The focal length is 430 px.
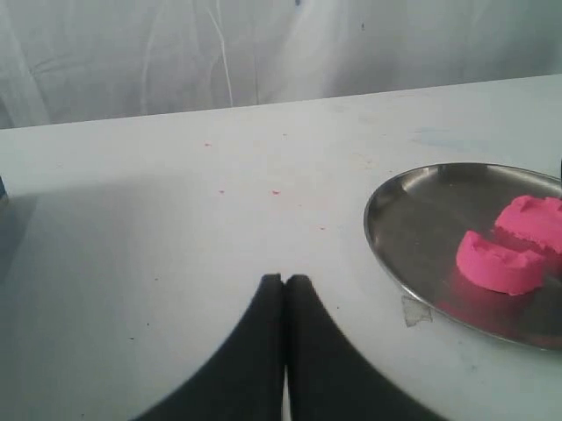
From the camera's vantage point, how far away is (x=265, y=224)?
0.43 metres

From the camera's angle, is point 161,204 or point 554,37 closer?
point 161,204

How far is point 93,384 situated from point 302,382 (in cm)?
26.3

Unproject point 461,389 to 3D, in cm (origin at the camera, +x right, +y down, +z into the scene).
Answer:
(11.4, 12.5, 27.3)

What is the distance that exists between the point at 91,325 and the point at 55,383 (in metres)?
0.05

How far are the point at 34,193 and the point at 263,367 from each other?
50.8cm

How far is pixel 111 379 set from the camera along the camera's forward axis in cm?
28.4

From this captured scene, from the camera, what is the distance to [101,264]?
0.39m

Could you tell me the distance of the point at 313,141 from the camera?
0.60 m

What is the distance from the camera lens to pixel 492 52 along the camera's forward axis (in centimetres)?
81.8

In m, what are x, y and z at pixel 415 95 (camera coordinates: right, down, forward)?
(0.236, -0.166, 0.751)

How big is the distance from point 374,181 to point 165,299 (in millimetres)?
268

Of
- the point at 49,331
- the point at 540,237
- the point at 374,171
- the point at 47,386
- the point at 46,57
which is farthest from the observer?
the point at 46,57

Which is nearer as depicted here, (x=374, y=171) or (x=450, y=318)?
(x=450, y=318)

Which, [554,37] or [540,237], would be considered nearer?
[540,237]

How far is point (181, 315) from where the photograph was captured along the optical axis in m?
0.33

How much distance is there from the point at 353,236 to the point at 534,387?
182 mm

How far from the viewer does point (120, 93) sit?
0.74m

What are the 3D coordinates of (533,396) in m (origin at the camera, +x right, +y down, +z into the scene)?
(0.156, 0.126, 0.267)

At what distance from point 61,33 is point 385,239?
23.42 inches

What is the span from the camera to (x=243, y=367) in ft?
0.24

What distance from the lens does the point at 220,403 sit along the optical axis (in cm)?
6.2

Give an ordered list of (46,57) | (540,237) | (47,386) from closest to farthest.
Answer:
(47,386) → (540,237) → (46,57)
